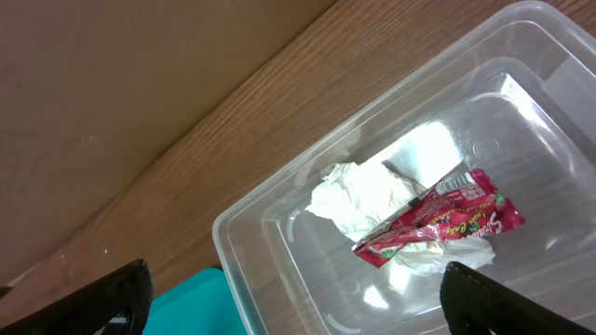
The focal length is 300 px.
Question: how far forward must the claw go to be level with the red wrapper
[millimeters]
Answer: 139mm.

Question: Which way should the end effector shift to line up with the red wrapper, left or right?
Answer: Right.

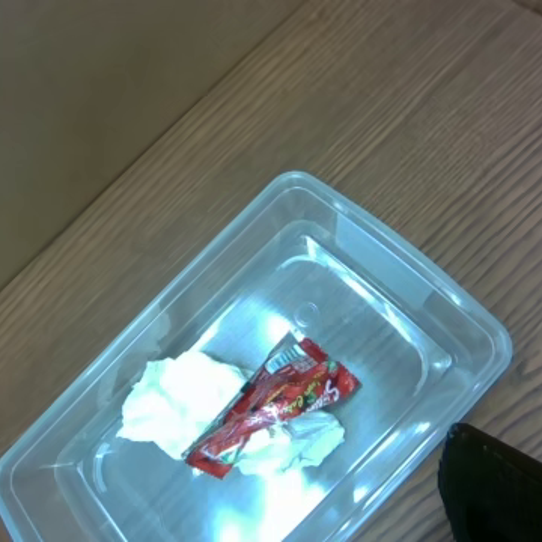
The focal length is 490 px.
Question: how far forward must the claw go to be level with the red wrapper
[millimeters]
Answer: 223mm.

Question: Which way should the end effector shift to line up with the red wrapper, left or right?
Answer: Right.

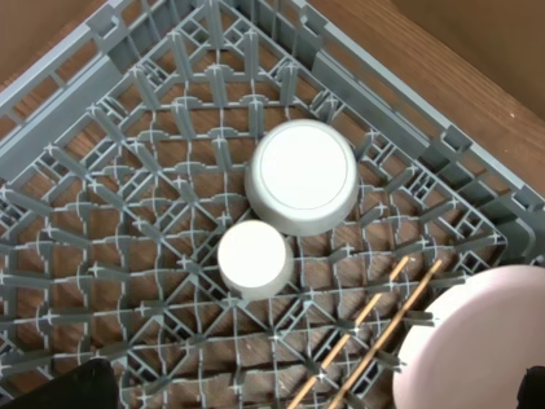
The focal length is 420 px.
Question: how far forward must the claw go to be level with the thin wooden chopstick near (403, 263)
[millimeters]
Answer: 339mm.

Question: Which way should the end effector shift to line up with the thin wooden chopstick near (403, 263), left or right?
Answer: Right.

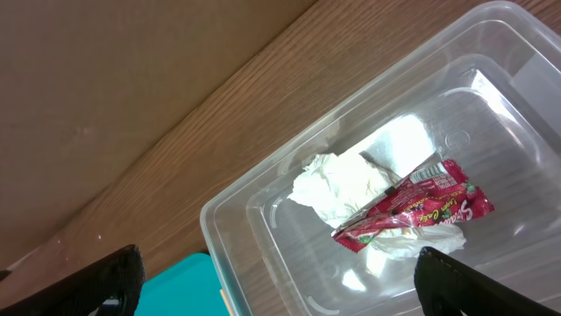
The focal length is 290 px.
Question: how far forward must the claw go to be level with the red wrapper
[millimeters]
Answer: 139mm.

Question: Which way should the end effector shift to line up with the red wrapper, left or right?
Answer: Right.

